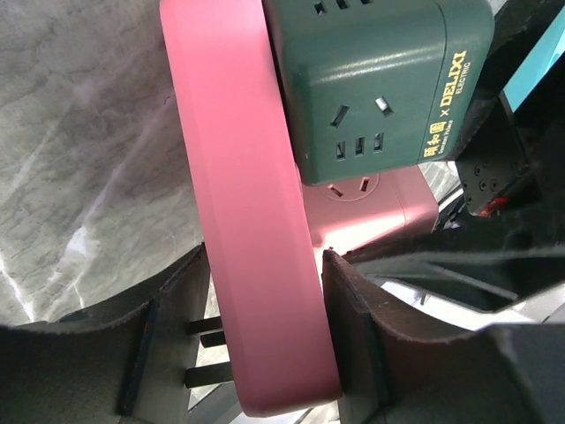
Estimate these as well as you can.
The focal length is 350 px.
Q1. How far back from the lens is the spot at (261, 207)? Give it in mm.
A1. 96 mm

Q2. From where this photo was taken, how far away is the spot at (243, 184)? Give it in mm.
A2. 97 mm

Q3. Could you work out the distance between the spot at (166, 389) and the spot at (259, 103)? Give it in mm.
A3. 82 mm

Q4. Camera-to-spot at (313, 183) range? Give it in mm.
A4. 123 mm

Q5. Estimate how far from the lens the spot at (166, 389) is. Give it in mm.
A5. 93 mm

